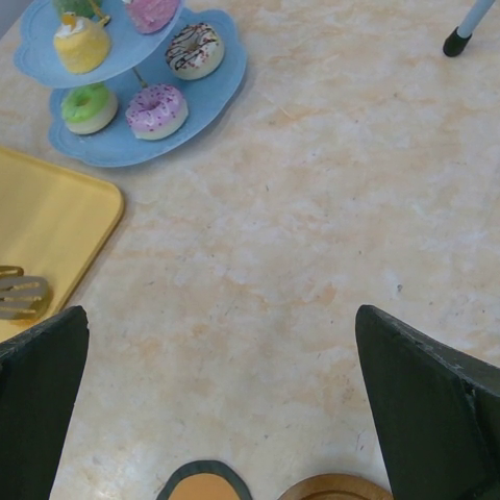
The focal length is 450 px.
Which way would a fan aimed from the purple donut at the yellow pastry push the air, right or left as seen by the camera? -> left
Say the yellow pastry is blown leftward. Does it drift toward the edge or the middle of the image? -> the edge
